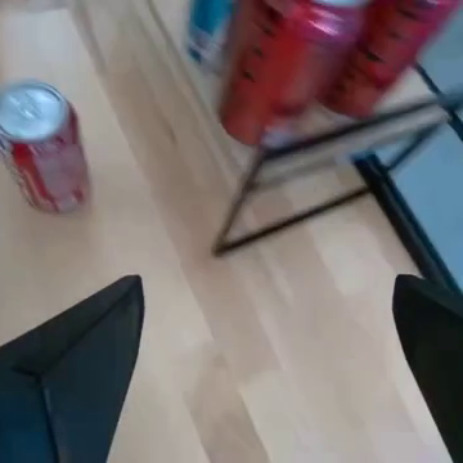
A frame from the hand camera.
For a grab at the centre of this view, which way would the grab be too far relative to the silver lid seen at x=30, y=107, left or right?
right
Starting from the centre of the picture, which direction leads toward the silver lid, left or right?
left
